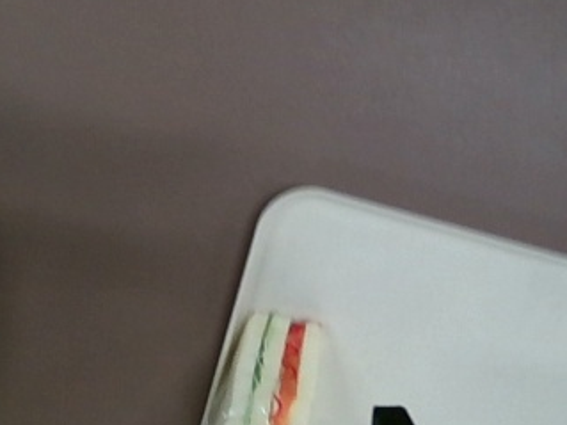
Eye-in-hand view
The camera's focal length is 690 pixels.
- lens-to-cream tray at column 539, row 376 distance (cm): 47
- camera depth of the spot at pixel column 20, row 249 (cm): 45
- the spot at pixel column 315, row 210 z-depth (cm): 44
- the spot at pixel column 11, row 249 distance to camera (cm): 45
